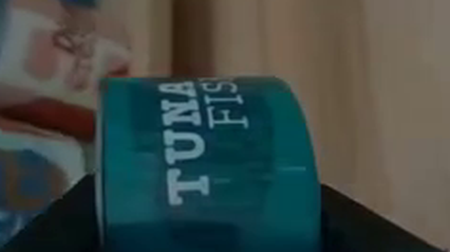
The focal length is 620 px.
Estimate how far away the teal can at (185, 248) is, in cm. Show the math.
Physical span ≈ 3.0 cm
Endpoints: (104, 250), (320, 247)
Span in pixels = √((320 − 104)² + (250 − 247)²) = 216 px
Depth = focal length × physical span / span in pixels = 620 × 3.0 / 216 = 8.6 cm
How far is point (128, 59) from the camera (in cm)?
27.3
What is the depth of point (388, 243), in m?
0.079
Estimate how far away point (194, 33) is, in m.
0.313
